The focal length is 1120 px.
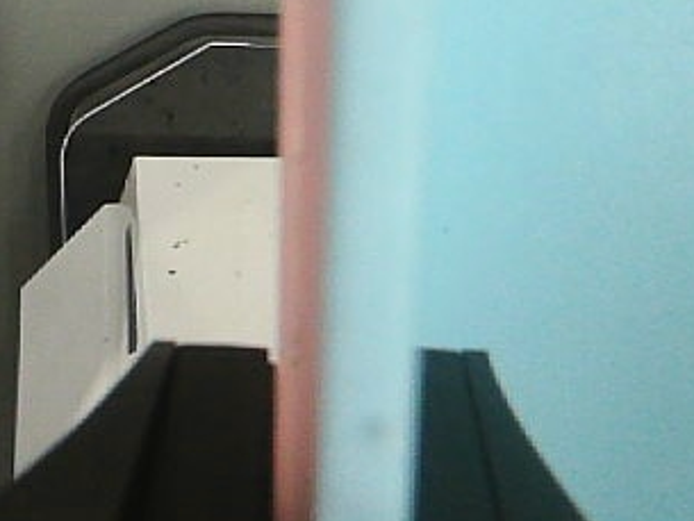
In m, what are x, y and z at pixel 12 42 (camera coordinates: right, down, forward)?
(-0.270, -0.176, 0.885)

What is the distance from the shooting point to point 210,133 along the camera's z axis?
1.150 metres

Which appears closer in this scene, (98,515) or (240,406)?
(98,515)

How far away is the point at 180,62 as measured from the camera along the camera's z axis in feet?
3.560

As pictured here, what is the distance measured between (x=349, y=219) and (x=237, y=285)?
85.4 centimetres

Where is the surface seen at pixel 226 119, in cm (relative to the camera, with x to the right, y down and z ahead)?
(-12.5, -14.6, 114.9)

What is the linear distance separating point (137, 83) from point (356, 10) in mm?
1030

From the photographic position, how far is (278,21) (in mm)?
1160

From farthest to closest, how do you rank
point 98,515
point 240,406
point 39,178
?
point 39,178 → point 240,406 → point 98,515

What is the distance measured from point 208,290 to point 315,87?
2.814 feet

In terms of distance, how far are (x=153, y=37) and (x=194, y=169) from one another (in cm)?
12.8

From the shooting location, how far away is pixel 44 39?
89.7cm

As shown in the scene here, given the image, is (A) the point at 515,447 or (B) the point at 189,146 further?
(B) the point at 189,146

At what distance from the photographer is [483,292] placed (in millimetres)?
206

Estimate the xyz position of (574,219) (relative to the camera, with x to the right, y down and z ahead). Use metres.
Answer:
(0.040, -0.007, 0.198)

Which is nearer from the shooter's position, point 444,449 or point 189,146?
point 444,449

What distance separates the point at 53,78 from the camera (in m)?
0.906

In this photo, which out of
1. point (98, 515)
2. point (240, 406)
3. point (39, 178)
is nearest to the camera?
point (98, 515)

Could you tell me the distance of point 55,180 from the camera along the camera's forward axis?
901 mm

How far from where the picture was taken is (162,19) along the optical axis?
989 mm

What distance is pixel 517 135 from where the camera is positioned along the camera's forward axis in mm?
196

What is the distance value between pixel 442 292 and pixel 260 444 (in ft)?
0.364

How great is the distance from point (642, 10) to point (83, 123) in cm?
91.3
